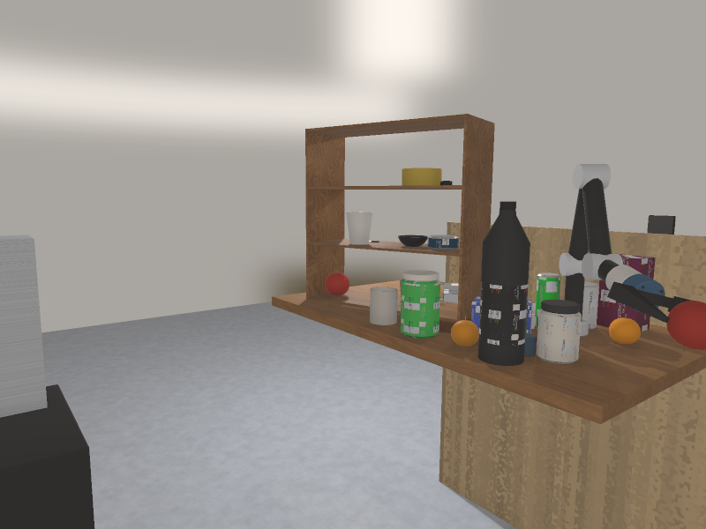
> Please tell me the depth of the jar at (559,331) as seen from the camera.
3.1 feet
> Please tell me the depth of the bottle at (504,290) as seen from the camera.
3.1 feet
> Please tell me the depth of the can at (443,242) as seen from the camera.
4.4 feet
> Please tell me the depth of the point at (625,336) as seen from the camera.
3.6 feet
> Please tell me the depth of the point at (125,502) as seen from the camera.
6.8 feet
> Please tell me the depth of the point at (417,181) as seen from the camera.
4.5 feet
